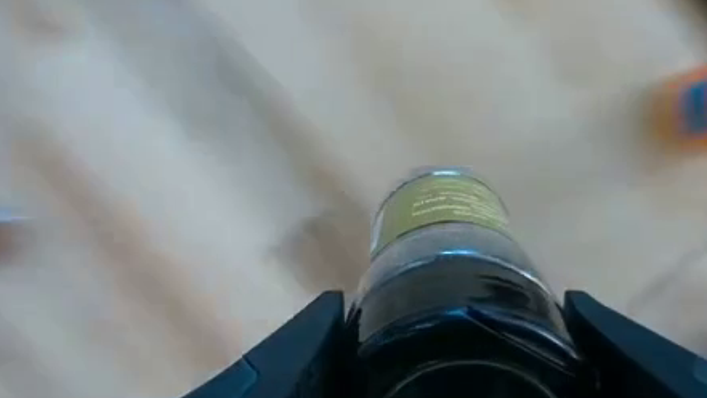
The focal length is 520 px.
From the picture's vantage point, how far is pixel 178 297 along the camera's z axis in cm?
33.8

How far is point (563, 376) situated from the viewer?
72mm

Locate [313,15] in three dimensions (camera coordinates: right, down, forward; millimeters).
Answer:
(-20, -97, 284)

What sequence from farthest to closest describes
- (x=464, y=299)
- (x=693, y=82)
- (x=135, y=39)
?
(x=135, y=39)
(x=693, y=82)
(x=464, y=299)

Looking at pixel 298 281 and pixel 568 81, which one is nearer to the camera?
pixel 568 81

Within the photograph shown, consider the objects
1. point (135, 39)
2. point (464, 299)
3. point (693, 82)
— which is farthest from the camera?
point (135, 39)

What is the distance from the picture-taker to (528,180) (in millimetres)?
284

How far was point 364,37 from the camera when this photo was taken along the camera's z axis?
28.4 cm

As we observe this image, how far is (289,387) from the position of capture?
65 mm

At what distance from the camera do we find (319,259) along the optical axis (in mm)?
333

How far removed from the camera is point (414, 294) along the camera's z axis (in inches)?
3.21

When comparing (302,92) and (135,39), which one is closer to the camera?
(302,92)

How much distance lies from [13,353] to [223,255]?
0.482 feet

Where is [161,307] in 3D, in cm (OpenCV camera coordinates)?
(-12.1, 6.9, 33.9)

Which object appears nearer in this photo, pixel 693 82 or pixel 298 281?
pixel 693 82

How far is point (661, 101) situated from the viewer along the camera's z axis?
0.28m

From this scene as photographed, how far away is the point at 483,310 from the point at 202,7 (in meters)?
0.27

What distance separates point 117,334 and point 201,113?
150 millimetres

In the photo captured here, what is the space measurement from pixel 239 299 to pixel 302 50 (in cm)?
15.8

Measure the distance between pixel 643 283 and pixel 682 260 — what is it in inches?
1.90

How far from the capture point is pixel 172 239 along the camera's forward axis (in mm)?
336

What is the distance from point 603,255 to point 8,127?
364 millimetres

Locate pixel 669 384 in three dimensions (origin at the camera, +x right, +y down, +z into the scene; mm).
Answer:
(40, 24, 61)
